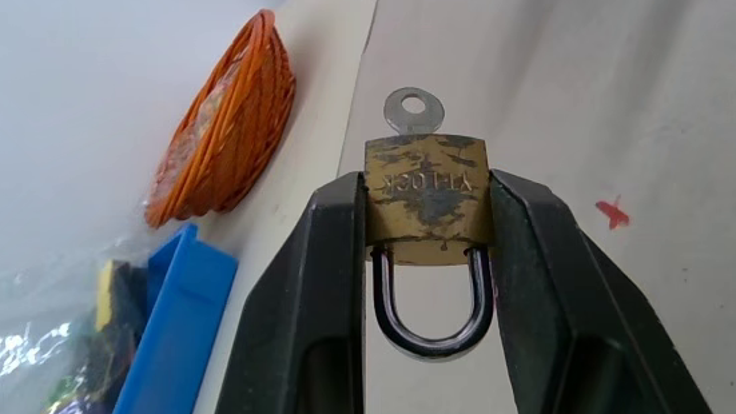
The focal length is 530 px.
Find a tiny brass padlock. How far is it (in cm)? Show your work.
Pixel: (428, 180)
Opposite edges: (366, 179), (488, 174)
Size in pixels = sqrt((488 - 366)^2 + (179 - 174)^2) = 122 px
True size ≈ 2.1 cm
Depth = focal length * true size / size in pixels = 530 * 2.1 / 122 = 9.1 cm
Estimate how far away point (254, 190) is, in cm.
54.1
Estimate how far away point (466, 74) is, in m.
0.298
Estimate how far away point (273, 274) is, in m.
0.072
